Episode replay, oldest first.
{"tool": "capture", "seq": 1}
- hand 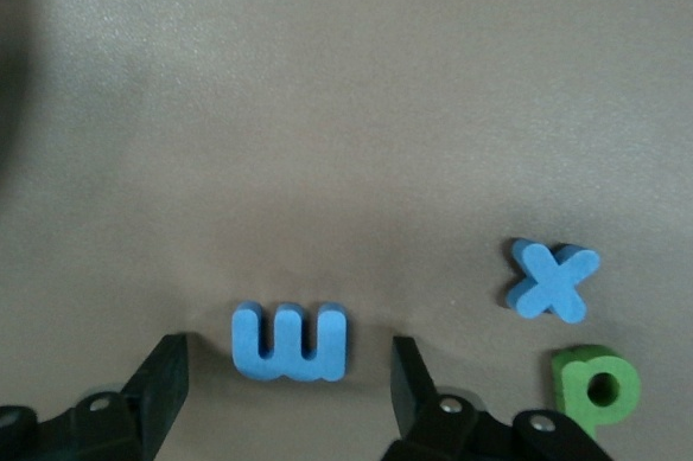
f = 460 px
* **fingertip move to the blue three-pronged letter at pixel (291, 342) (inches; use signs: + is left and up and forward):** -0.1, +0.7, -0.6
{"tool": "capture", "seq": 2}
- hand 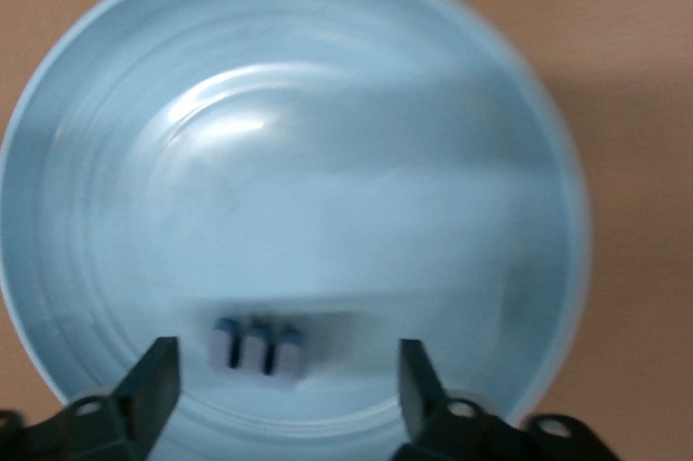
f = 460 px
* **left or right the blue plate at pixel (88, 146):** left
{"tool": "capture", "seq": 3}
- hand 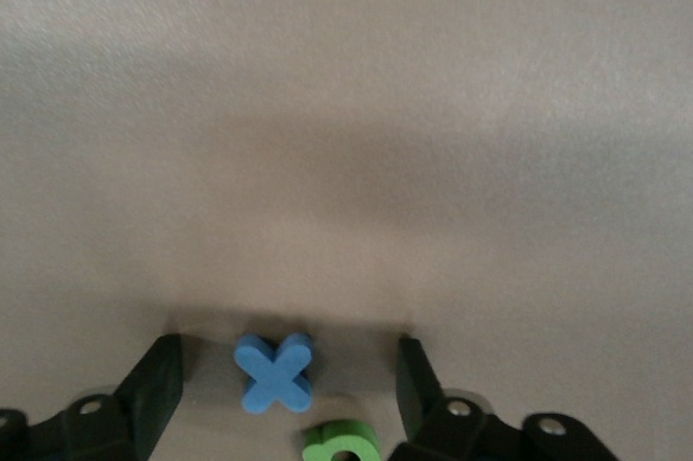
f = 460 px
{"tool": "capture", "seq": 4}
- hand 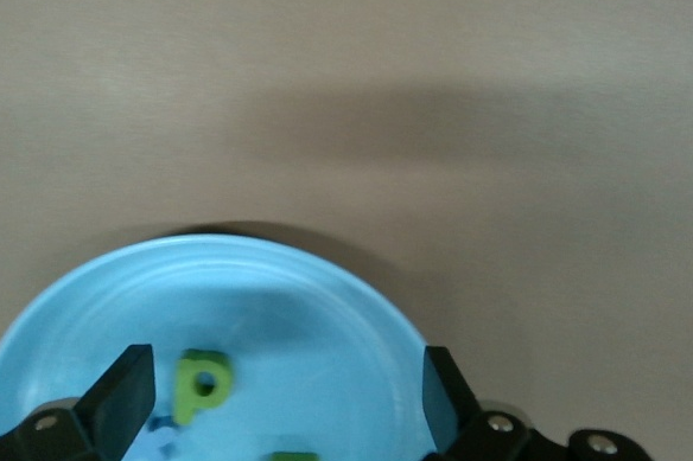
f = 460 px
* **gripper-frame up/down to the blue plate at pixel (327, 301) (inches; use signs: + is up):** +0.6
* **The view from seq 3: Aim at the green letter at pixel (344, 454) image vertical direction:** down
